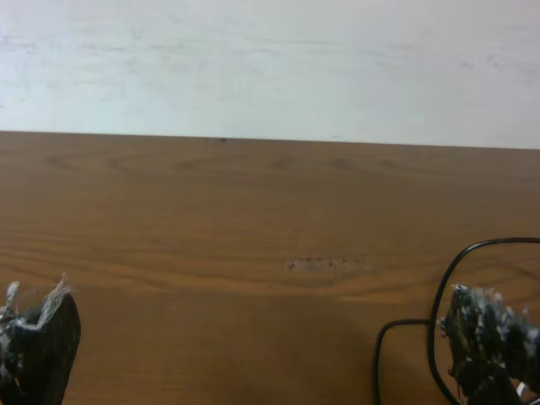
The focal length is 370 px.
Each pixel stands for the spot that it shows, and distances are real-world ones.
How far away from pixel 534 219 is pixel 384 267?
21.7cm

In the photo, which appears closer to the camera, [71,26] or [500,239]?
[500,239]

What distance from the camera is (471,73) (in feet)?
1.767

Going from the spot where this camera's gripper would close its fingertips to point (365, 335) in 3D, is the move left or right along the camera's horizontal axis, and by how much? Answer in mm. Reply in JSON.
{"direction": "right", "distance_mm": 79}

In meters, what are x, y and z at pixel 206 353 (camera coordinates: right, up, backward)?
(-0.048, -0.113, -0.271)

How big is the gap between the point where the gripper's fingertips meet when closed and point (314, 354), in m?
0.200

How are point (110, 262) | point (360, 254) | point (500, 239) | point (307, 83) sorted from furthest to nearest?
point (307, 83), point (500, 239), point (360, 254), point (110, 262)

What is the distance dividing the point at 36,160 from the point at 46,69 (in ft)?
0.481

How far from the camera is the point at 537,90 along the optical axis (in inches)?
21.69

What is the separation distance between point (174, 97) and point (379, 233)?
0.369 meters

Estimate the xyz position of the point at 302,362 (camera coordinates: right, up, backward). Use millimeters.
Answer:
(23, -117, -269)

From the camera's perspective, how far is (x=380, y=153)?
57.0 centimetres

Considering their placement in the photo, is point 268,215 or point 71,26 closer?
point 268,215

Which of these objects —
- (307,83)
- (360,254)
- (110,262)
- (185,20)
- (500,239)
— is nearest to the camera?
(110,262)

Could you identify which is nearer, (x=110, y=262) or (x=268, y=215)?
(x=110, y=262)

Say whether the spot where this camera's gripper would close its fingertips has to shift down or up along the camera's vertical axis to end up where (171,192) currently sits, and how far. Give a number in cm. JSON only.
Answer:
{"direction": "up", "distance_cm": 4.7}

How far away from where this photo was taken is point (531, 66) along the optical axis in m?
0.534

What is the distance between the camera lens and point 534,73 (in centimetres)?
53.9

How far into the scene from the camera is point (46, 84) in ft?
1.823

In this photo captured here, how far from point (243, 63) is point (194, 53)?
0.074 meters

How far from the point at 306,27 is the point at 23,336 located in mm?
524

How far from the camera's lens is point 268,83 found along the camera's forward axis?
0.549m

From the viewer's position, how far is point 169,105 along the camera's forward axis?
569 millimetres

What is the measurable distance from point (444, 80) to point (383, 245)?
12.15 inches

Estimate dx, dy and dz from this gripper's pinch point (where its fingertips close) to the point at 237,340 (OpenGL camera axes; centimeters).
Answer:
(-2.1, -7.2, -18.8)

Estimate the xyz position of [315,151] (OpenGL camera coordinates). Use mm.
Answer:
(69, 79, -566)

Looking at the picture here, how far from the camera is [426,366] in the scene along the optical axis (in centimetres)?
27.1
